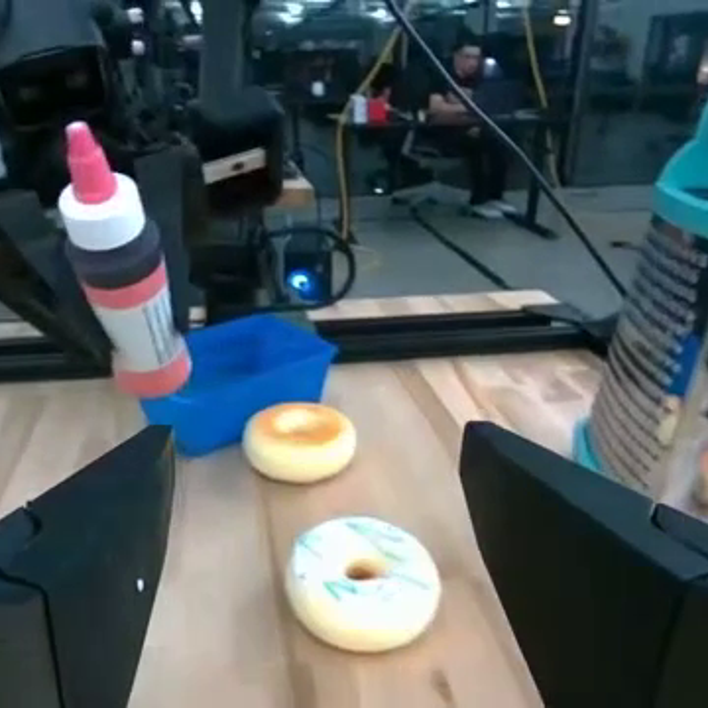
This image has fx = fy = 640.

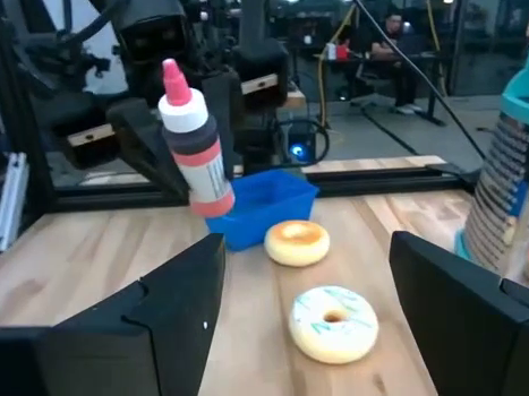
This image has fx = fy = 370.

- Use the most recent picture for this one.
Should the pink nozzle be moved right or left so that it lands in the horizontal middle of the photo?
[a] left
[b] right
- b
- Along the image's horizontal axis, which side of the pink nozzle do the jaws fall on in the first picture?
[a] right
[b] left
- a
